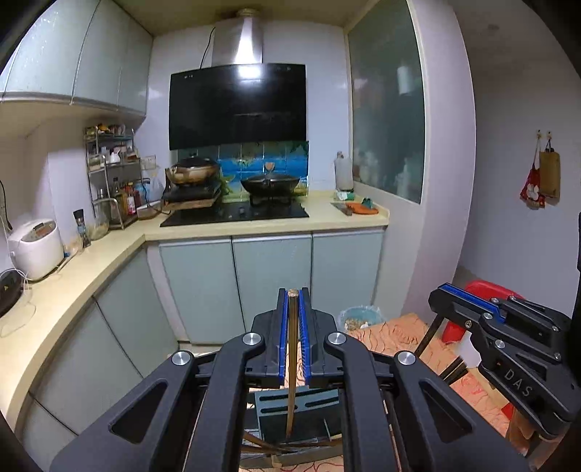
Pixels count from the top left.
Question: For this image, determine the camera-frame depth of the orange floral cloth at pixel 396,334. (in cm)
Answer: 48.5 cm.

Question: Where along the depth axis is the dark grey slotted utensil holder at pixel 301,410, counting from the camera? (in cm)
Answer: 19.3 cm.

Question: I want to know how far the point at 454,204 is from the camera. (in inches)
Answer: 29.8 in.

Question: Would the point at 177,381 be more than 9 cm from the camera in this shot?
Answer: Nope.

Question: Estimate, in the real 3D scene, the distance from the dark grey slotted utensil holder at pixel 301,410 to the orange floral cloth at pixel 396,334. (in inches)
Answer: 15.4 in.

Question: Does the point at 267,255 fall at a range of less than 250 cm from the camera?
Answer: Yep.

